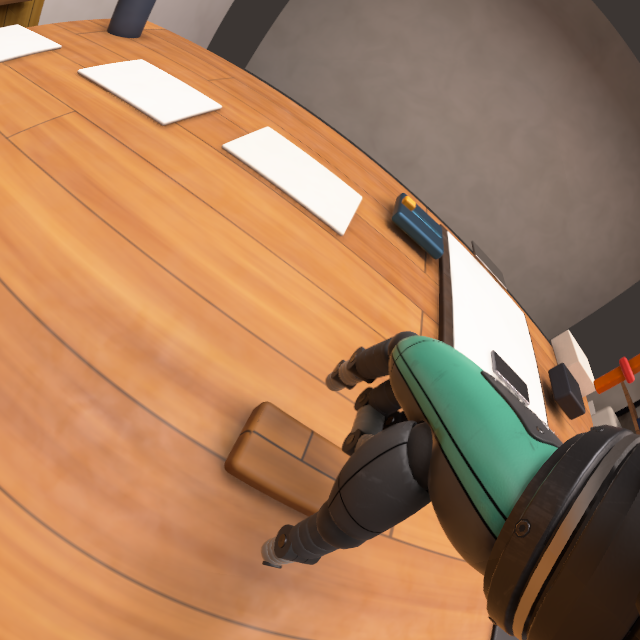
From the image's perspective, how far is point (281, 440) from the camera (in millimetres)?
224

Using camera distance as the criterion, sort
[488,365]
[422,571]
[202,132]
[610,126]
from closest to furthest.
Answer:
[422,571] → [202,132] → [488,365] → [610,126]

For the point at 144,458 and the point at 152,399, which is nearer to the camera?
the point at 144,458

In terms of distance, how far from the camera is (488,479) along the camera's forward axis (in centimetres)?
6.4

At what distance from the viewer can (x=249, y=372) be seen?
268 mm

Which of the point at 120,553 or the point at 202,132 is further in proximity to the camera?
the point at 202,132

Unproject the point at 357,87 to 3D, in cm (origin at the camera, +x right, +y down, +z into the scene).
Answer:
(38.1, -236.3, 278.5)

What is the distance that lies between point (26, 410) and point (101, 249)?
0.488 feet

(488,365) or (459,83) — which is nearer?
(488,365)

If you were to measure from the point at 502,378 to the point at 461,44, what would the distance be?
336.0cm

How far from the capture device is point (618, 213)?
259.5 cm

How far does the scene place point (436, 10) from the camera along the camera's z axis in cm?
201.2

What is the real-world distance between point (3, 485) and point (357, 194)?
0.61 m

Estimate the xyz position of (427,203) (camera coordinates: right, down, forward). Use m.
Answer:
(1.200, -1.301, 3.418)

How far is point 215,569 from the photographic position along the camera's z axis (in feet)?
0.55

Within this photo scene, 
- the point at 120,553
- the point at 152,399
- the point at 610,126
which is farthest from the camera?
the point at 610,126

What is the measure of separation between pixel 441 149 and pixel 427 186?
1.491 ft

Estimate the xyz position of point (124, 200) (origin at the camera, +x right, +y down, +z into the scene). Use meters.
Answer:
(-0.195, -0.119, 0.276)

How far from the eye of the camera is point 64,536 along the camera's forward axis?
12.5cm

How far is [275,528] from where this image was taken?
0.21 meters

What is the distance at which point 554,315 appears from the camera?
3.75m

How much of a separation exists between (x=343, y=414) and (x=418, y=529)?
14.4cm

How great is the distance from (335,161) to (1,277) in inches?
23.45
